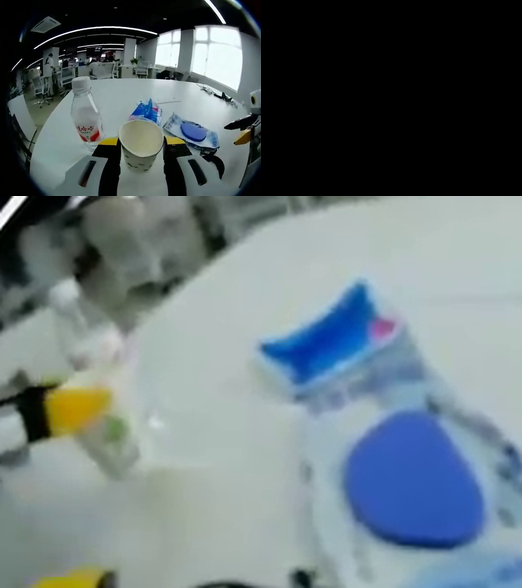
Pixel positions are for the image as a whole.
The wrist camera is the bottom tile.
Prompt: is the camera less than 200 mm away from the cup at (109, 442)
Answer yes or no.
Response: No.

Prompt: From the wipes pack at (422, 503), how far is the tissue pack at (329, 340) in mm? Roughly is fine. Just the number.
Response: 203

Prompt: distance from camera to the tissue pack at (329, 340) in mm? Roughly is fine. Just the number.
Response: 364

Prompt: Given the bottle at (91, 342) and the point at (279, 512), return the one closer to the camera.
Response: point at (279, 512)

